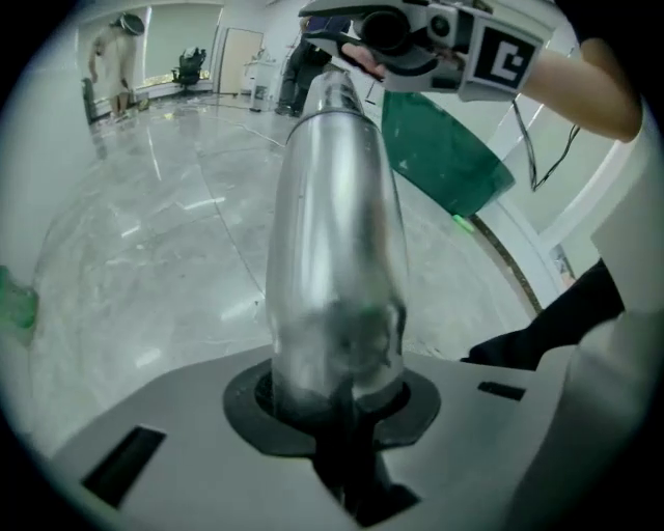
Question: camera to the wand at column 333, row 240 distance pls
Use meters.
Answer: The distance from the camera to the wand at column 333, row 240 is 0.071 meters.

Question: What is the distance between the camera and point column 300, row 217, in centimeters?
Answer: Point column 300, row 217 has a depth from the camera of 7.3 centimeters.

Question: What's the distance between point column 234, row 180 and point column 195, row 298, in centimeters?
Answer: A straight line from point column 234, row 180 to point column 195, row 298 would be 38.6 centimeters long.

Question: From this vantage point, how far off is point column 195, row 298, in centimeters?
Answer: Seen from the camera, point column 195, row 298 lies at a depth of 22.2 centimeters.

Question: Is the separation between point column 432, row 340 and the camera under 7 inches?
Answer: no

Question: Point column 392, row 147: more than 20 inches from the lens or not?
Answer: yes

